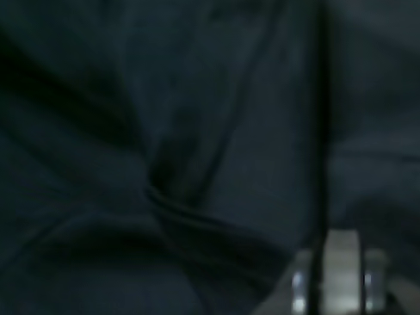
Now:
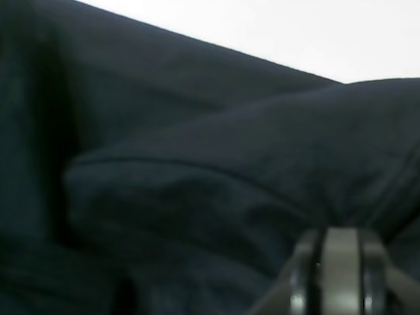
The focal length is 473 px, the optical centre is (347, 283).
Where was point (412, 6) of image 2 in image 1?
out of view
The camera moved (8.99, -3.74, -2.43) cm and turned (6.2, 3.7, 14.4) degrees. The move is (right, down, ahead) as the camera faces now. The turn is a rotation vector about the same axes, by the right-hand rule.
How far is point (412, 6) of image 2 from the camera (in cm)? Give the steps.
Same point in image 1: out of view, so can't triangulate
Depth ≈ 22.7 cm
